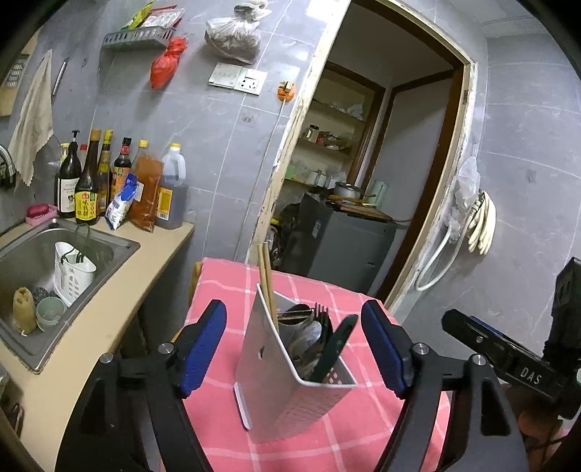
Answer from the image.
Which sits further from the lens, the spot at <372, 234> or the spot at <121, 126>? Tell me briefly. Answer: the spot at <372, 234>
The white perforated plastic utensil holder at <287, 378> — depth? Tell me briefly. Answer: 13.5 centimeters.
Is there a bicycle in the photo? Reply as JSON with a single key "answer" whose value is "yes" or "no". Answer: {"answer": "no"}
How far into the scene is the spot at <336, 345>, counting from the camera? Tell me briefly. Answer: Around 18.8 centimeters.
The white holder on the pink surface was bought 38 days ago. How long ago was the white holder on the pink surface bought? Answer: 38 days ago
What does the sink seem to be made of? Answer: The sink seems to be made of stainless steel.
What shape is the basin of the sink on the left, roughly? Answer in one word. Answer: Rectangular
